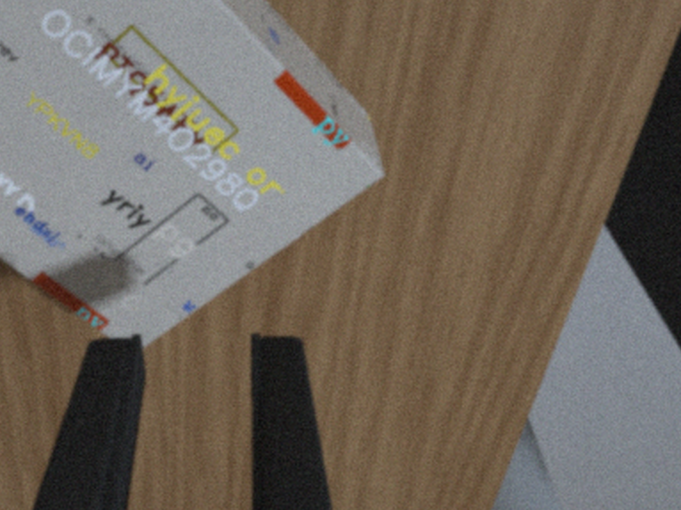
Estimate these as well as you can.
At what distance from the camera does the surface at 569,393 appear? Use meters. around 1.317 meters
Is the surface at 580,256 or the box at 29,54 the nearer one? the box at 29,54
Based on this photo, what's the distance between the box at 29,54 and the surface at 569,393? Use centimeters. around 126.8 centimeters
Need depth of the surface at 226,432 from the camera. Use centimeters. around 25.3 centimeters
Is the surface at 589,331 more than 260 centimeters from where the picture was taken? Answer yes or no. no
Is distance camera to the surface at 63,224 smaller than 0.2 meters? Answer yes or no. yes
